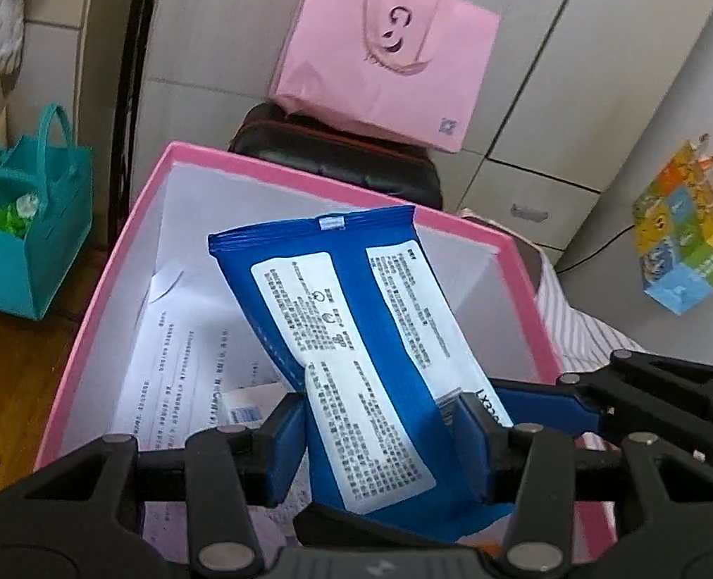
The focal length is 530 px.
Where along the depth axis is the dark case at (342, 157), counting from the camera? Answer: 79.3 centimetres
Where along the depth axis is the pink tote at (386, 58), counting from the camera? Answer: 74.6 centimetres
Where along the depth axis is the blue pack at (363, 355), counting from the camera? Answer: 15.7 centimetres
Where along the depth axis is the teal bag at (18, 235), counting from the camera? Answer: 67.7 centimetres
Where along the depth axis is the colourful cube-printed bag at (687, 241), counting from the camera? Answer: 73.3 centimetres
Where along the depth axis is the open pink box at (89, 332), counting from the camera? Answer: 16.8 centimetres
